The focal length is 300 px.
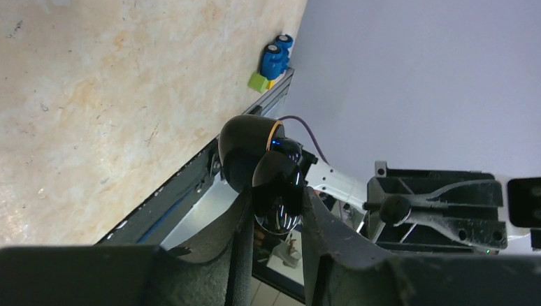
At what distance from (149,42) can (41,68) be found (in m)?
0.094

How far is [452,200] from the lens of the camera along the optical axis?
220 mm

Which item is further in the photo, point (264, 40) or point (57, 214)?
point (264, 40)

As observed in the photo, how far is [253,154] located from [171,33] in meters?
0.199

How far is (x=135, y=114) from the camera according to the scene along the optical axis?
287 mm

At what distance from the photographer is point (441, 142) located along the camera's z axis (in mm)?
743

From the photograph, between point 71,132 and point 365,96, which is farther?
point 365,96

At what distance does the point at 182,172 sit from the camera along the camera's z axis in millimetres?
437

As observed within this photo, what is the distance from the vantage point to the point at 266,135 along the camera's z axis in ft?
0.455

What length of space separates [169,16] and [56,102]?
12.1cm

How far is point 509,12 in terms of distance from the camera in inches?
22.12

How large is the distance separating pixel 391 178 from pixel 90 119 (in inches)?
9.60

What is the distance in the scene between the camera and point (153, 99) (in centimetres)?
30.3

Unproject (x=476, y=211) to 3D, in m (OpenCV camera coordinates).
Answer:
(0.159, 0.045, 0.226)

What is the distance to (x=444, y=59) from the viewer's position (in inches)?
25.44

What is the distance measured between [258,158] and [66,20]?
15.2 cm

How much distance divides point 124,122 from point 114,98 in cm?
3.0

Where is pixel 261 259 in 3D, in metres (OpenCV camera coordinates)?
(-0.138, 1.582, 4.476)

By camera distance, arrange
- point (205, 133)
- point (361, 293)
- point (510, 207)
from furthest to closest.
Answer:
point (205, 133)
point (510, 207)
point (361, 293)

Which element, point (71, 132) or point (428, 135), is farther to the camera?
point (428, 135)

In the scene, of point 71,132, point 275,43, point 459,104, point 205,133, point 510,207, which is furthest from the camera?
point 459,104

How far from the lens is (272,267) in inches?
173.89

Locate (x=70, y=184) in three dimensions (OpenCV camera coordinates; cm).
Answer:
(-16.4, 2.6, 25.0)
